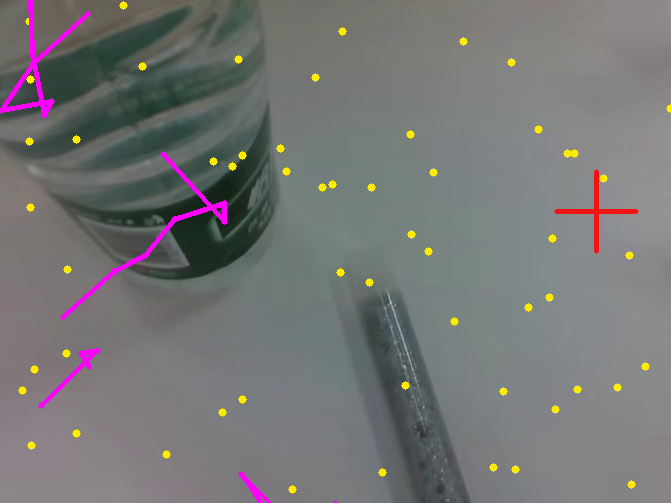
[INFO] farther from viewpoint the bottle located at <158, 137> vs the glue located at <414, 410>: the glue
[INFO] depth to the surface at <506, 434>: 20.1 cm
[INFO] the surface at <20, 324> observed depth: 20.9 cm
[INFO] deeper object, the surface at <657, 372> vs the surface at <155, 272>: the surface at <657, 372>
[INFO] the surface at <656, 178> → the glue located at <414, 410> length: 12.3 cm
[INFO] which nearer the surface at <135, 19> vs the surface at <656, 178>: the surface at <135, 19>
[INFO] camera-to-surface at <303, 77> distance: 24.2 cm
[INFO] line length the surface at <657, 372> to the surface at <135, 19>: 18.9 cm
